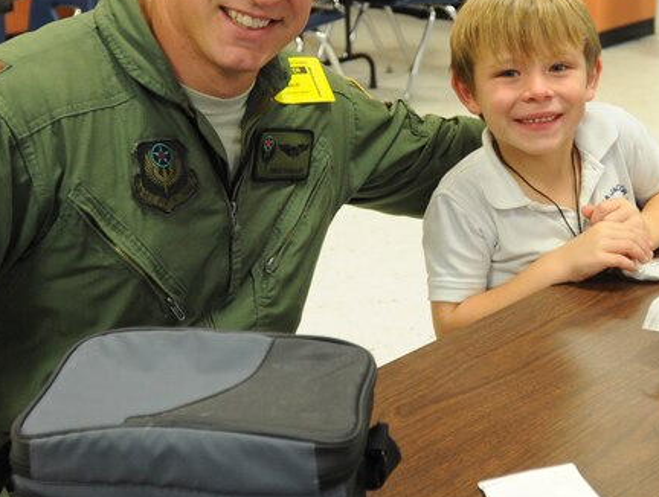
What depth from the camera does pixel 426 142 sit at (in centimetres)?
171

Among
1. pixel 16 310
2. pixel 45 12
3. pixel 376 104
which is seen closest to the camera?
pixel 16 310

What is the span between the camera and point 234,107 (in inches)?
55.9

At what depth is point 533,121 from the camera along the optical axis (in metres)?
1.60

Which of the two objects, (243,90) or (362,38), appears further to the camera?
(362,38)

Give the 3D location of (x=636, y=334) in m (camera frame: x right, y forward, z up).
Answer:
(0.36, 1.32, -0.10)

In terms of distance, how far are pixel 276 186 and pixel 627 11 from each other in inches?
216

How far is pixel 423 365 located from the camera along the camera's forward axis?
1241mm

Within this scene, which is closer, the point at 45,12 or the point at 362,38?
the point at 45,12

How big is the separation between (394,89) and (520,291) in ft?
13.5

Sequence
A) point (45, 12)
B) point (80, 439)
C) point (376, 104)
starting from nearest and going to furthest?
1. point (80, 439)
2. point (376, 104)
3. point (45, 12)

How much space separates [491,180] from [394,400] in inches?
22.2

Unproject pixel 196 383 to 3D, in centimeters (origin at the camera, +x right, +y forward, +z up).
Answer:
(-11, 87, -11)

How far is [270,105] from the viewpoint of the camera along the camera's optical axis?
4.69ft

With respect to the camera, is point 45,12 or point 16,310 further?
point 45,12

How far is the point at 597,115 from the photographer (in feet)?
5.72

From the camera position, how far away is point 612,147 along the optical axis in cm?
173

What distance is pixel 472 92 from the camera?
1672mm

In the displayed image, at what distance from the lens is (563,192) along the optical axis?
1.69 meters

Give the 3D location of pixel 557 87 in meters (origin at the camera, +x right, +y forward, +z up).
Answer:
(0.33, 1.59, 0.23)

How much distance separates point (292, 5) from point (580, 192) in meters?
0.59

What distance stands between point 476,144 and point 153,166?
667mm

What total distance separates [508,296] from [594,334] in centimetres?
23
